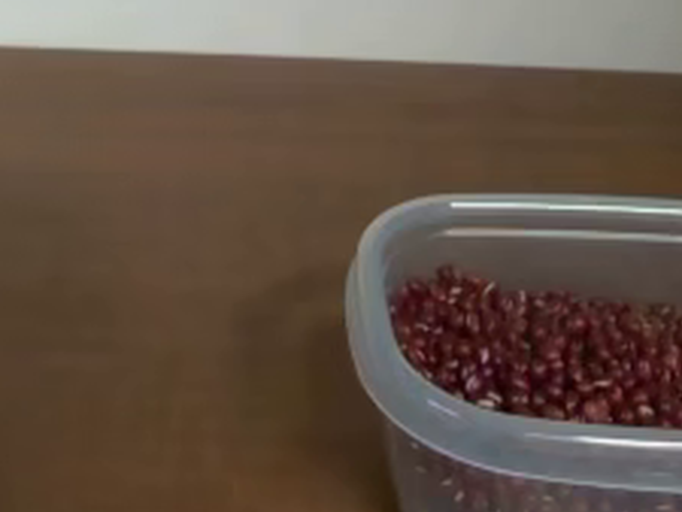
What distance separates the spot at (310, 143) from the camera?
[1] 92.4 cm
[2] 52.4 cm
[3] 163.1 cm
2
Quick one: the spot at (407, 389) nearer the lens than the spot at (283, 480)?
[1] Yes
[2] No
1
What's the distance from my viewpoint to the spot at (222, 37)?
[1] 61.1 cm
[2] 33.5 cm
1
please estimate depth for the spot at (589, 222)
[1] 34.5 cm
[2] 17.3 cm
1
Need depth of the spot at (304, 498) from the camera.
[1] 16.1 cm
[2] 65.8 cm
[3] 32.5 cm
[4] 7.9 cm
3
